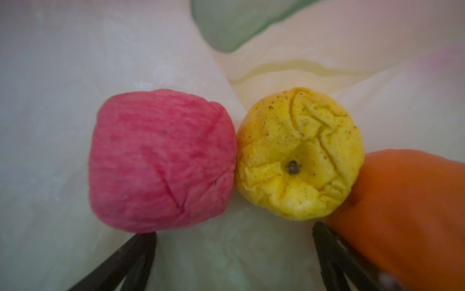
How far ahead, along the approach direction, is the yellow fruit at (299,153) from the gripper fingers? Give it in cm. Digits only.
0.8
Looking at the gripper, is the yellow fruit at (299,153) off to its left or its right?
right
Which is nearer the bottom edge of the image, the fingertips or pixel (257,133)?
the fingertips
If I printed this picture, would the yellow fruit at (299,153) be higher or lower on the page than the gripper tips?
higher
